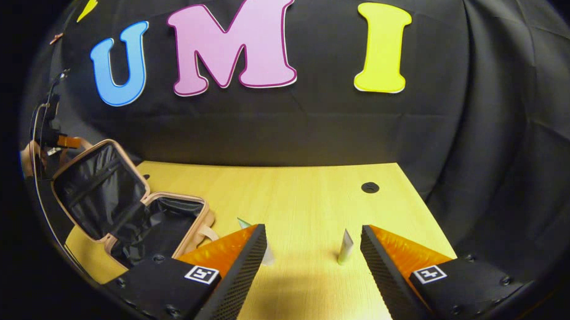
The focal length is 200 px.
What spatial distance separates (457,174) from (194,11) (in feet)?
3.518

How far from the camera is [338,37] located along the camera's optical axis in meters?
0.400

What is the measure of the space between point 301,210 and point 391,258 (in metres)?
0.433

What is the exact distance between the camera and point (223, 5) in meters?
0.339

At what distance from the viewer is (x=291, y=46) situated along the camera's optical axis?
0.422 metres

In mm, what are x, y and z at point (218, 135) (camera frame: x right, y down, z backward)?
(-220, -88, -623)

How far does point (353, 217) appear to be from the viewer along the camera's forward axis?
464 mm

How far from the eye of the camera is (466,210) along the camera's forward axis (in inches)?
19.32

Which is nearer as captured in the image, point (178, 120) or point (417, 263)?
point (417, 263)

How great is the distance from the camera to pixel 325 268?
1.124ft

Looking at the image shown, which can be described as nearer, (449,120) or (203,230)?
(203,230)

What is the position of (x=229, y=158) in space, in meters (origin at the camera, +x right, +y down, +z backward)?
(-0.204, -0.002, -0.703)

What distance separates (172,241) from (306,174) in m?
0.480

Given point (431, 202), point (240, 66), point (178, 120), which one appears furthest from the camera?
point (431, 202)

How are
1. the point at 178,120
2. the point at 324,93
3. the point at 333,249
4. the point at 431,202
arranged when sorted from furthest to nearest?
the point at 431,202
the point at 178,120
the point at 324,93
the point at 333,249

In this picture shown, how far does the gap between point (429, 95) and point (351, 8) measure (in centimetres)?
39.4

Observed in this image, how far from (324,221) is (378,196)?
18.3 cm

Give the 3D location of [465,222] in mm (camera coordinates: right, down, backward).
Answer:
(687, 307, -491)

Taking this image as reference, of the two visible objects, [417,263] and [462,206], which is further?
[462,206]

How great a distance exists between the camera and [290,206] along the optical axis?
1.751 feet

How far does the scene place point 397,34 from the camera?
0.374m

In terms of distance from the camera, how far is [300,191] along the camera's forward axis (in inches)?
22.96

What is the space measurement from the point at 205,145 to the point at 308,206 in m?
0.423
